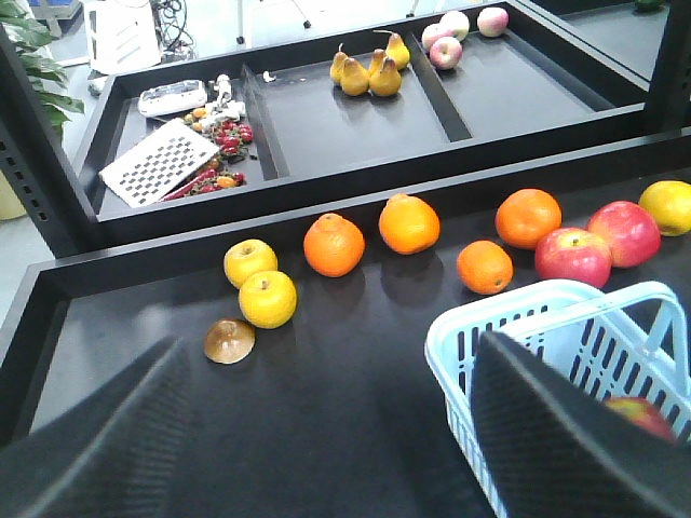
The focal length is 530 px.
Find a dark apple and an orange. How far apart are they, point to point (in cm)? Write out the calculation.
Dark apple: pixel (572, 253), depth ≈ 68.9 cm
Orange: pixel (335, 242), depth ≈ 78.1 cm
Offset across the image ≈ 30.3 cm
Depth offset = 78.1 - 68.9 = 9.2 cm
Total distance = sqrt(offset across the image^2 + depth offset^2) = sqrt(30.3^2 + 9.2^2) = 31.7 cm
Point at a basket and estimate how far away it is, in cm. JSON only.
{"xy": [618, 358], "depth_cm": 52.9}
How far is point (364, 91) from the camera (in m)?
1.29
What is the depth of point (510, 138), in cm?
94.7
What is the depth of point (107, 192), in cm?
109.7
